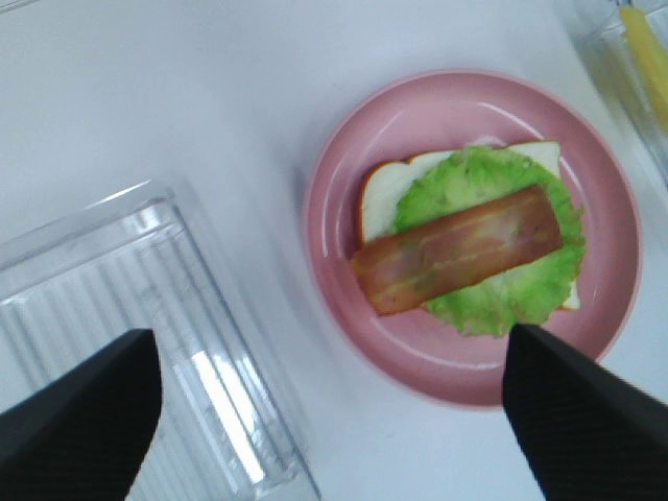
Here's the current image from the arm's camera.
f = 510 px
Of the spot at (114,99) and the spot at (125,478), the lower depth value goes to the spot at (125,478).
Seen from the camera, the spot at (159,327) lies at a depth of 32 cm.
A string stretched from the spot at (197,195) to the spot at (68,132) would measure 9 cm.
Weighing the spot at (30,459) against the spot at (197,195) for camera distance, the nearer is the spot at (30,459).
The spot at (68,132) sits 32 cm from the camera.
